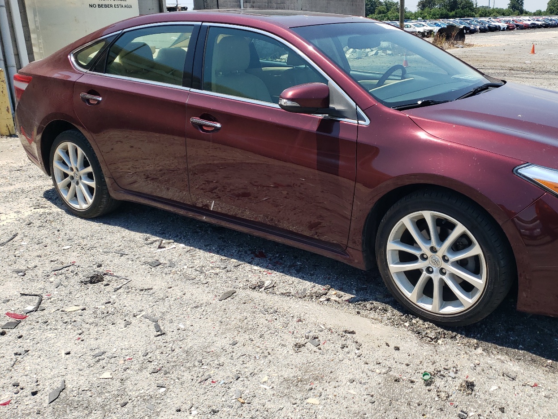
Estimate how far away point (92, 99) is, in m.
3.55
